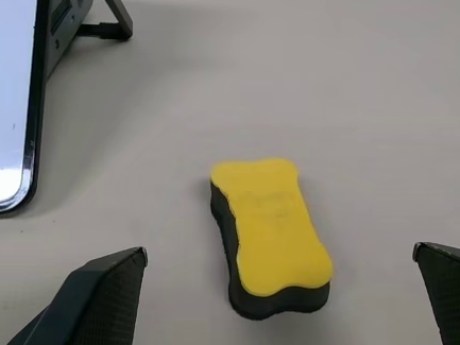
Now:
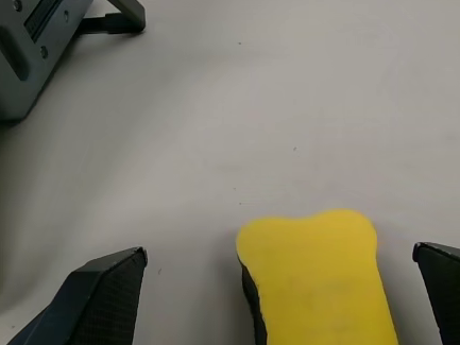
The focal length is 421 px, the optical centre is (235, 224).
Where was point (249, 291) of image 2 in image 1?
[220, 205]
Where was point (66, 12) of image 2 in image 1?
[73, 16]
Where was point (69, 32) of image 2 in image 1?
[72, 32]
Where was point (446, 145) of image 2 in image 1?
[347, 131]
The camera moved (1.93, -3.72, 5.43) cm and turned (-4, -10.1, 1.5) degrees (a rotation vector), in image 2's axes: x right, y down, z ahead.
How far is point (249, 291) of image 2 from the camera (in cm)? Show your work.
In image 1: (220, 205)
Lens distortion: small
Without the rotation = (220, 205) rotated by (4, 10.1, -1.5) degrees = (294, 174)
Parallax in y = 174 − 291 = -117 px
Pixels from centre = 174 − 224 = -50 px
Depth = (focal length × move down − pixels from centre × move ahead) ÷ parallax = (421 × (-3.72) − (-50) × 5.43) ÷ (-117) = (-1566.12 − (-271.5)) ÷ (-117) = -1294.62 ÷ (-117) = 11.1 cm
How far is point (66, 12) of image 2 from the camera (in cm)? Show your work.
In image 1: (73, 16)
Lens distortion: small
Without the rotation = (73, 16) rotated by (4, 10.1, -1.5) degrees = (144, -7)
Parallax in x = 144 − 66 = 78 px
Pixels from centre = 144 − 235 = -91 px
Depth = (focal length × move right − pixels from centre × move ahead) ÷ parallax = (421 × 1.93 − (-91) × 5.43) ÷ 78 = (812.53 − (-494.13)) ÷ 78 = 1306.66 ÷ 78 = 16.8 cm
